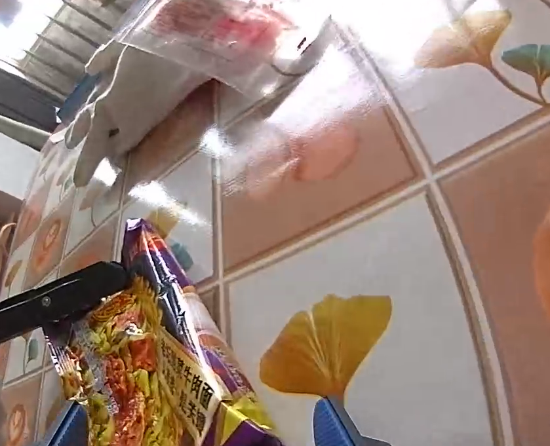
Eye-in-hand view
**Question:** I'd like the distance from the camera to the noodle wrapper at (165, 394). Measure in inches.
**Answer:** 5.2

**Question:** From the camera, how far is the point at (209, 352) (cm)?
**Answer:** 12.9

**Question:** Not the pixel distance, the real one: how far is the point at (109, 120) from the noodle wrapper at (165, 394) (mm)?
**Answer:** 214

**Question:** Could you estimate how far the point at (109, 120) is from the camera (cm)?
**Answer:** 27.3

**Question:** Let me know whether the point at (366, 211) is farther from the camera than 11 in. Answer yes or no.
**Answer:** no

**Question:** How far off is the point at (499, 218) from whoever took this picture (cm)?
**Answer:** 10.8

